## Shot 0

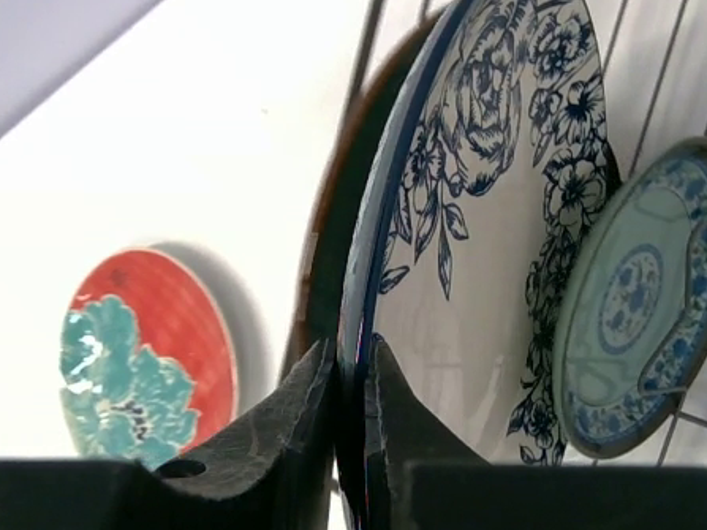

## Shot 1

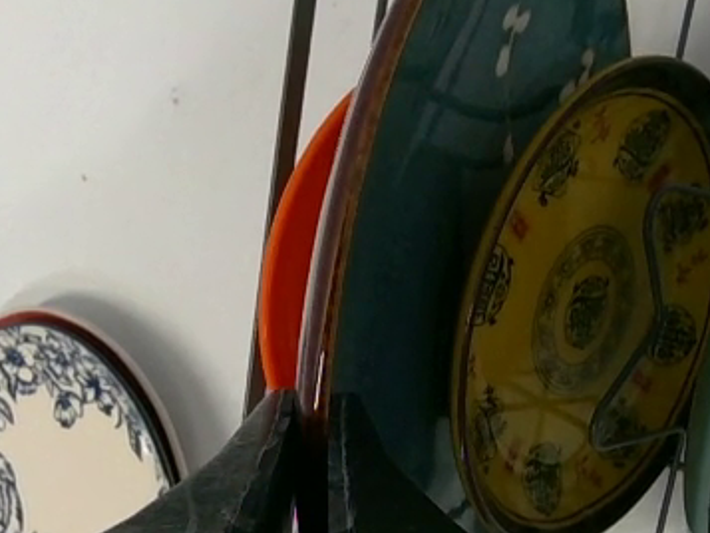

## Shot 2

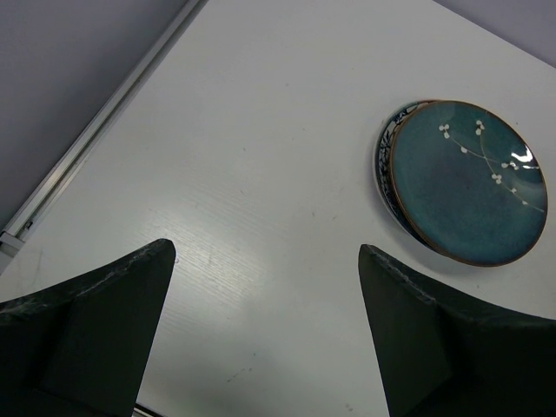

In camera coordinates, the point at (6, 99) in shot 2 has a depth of 32.0 centimetres.
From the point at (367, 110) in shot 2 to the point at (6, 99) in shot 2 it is 41.2 centimetres.
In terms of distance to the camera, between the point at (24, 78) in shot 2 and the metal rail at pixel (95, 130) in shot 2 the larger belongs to the metal rail at pixel (95, 130) in shot 2.
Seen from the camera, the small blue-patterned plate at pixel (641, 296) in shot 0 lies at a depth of 28.6 centimetres.
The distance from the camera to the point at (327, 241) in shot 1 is 13.7 centimetres.
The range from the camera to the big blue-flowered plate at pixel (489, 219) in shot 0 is 19.6 centimetres.
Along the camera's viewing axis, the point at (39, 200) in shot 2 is 38.3 centimetres out.
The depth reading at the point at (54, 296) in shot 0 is 61.9 centimetres.
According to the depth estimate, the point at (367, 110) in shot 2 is 47.2 centimetres from the camera.
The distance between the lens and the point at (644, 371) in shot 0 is 29.8 centimetres.
